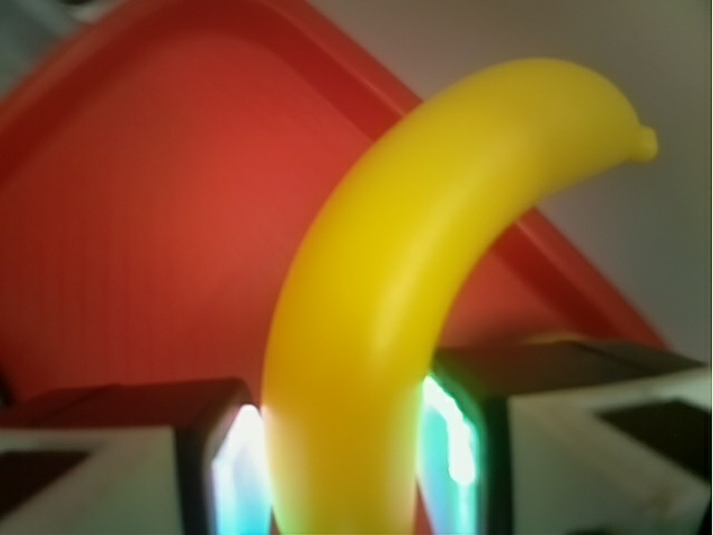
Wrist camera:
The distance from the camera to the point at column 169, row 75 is 147 mm.
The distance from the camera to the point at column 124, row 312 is 137 mm.
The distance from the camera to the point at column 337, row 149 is 154 mm.
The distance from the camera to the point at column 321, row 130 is 154 mm.
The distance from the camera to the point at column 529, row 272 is 156 mm.
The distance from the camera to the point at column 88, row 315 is 135 mm.
